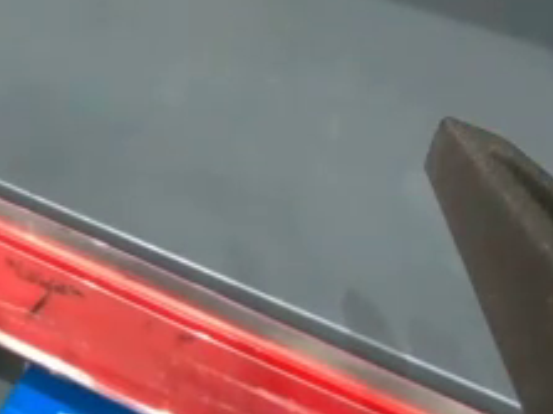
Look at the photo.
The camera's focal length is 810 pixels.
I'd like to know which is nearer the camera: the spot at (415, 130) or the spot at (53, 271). spot at (53, 271)
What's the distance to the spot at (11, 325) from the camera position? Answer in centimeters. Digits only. 26.5
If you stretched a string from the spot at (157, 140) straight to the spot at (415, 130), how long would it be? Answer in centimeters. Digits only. 8.9
